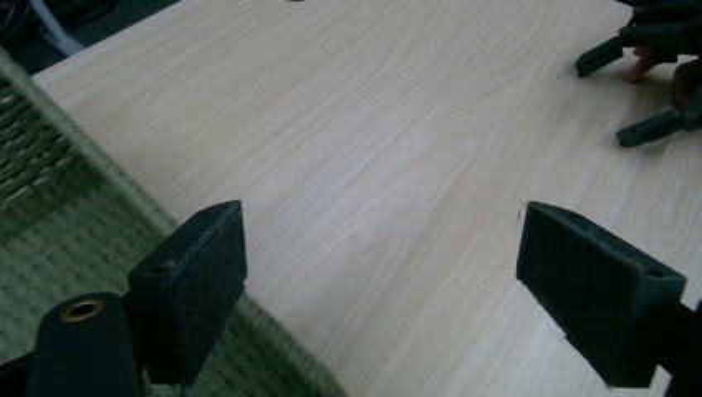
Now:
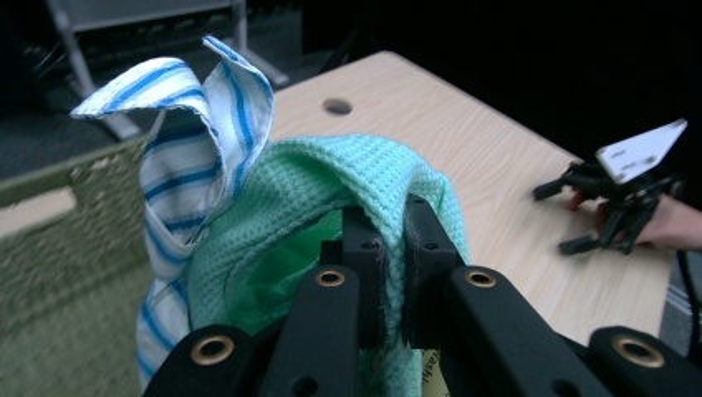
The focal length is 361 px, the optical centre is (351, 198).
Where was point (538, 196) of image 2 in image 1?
[582, 69]
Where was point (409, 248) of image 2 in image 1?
on the gripper
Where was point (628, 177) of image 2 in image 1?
out of view
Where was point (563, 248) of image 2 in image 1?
[624, 138]
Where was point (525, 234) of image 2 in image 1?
[566, 124]
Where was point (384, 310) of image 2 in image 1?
on the gripper
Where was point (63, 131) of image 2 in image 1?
hidden
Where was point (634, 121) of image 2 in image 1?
out of view
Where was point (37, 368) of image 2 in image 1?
out of view
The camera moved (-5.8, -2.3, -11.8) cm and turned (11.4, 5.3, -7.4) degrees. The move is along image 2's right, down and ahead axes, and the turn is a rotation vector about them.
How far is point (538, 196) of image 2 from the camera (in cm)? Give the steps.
Match in image 1: (582, 69)
Lens distortion: small
With the camera's turn undone = (582, 69) rotated by (-11.4, -5.3, 7.4) degrees = (538, 175)
Parallax in y = 175 - 196 = -21 px
Pixels from centre = 175 - 198 = -23 px
Depth = (focal length * move down - pixels from centre * move ahead) / parallax = (361 * (-2.3) - (-23) * (-11.8)) / (-21) = (-830.3 - 271.4) / (-21) = -1101.7 / (-21) = 52.5 cm
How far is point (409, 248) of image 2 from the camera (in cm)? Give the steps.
Match in image 1: it moves with the camera, so can't triangulate
Depth by eye ≈ 8.3 cm
